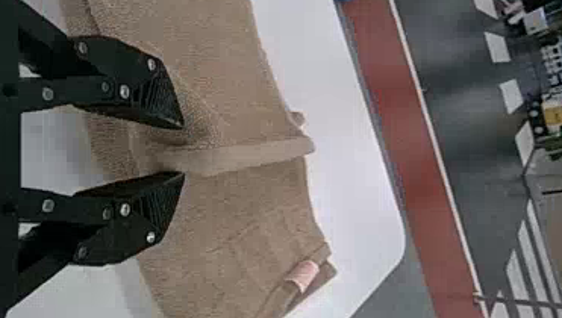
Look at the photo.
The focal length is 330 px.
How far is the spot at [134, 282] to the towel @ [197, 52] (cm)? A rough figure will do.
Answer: 18 cm
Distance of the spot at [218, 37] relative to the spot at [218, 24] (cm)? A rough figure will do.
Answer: 1 cm
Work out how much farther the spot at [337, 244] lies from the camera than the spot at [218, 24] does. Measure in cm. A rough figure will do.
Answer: 9 cm
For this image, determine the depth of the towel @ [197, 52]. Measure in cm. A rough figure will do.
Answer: 27 cm
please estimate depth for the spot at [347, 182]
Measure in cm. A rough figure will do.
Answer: 40 cm
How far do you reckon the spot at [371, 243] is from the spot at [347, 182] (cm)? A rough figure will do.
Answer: 8 cm
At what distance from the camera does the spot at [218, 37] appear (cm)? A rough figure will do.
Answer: 28 cm
